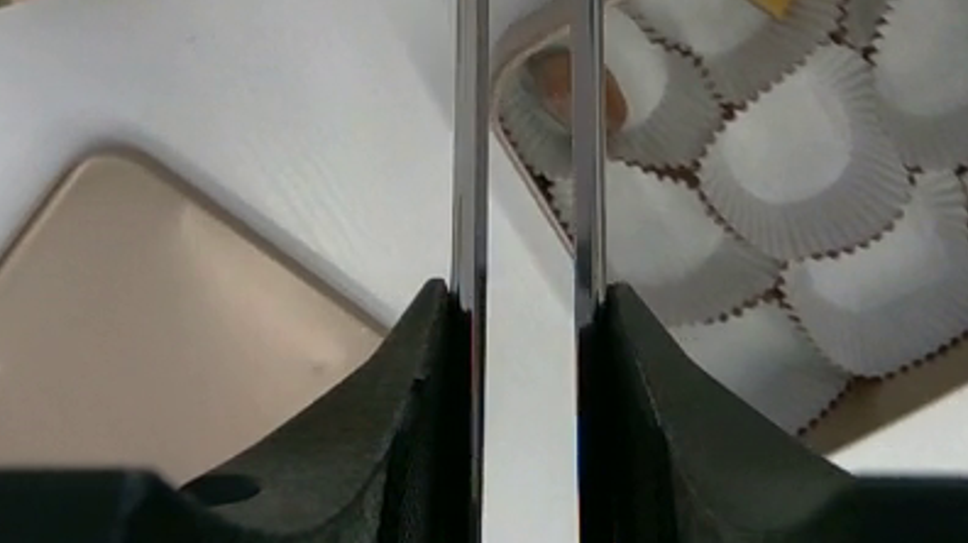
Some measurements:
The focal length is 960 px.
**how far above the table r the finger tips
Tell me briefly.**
The tips are 21.4cm up.

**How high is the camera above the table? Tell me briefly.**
The camera is at 35.2cm.

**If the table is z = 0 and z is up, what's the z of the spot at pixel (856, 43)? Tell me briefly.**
It's 2.7cm up.

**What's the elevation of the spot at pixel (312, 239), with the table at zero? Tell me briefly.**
It's 0.0cm up.

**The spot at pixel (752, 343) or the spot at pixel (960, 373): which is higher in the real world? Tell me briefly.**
It's the spot at pixel (960, 373).

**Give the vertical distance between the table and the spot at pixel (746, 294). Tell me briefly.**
Its height is 2.8cm.

